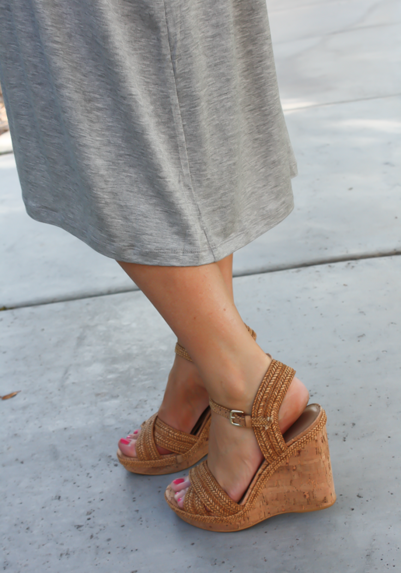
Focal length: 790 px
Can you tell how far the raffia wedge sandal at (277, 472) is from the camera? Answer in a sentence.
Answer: The raffia wedge sandal at (277, 472) has a depth from the camera of 101.0cm.
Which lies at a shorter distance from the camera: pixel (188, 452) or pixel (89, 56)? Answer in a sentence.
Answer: In the comparison between pixel (188, 452) and pixel (89, 56), the closer to the camera is pixel (89, 56).
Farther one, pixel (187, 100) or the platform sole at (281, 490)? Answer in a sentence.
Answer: Given pixel (187, 100) and the platform sole at (281, 490), the farther one from the lens is the platform sole at (281, 490).
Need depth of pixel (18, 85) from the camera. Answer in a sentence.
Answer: From the lens, pixel (18, 85) is about 89.8cm away.
